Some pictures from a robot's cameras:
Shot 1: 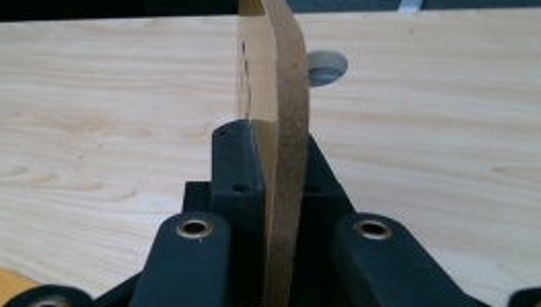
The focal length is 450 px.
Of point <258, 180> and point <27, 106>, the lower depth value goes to point <258, 180>.
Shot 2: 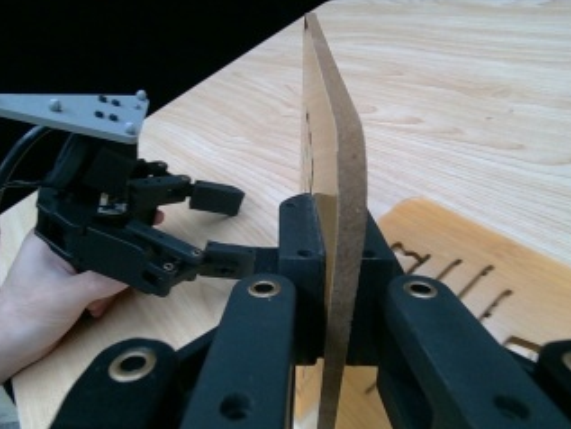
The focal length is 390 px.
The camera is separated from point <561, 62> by 32.5 cm.
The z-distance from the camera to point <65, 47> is 77.7 cm.
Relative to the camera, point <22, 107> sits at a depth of 19.0 cm.
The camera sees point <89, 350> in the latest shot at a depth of 26.8 cm.
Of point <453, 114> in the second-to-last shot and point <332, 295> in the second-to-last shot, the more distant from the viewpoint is point <453, 114> in the second-to-last shot.
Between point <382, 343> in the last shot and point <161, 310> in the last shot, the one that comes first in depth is point <382, 343> in the last shot.
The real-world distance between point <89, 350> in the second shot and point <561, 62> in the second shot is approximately 43.2 cm.
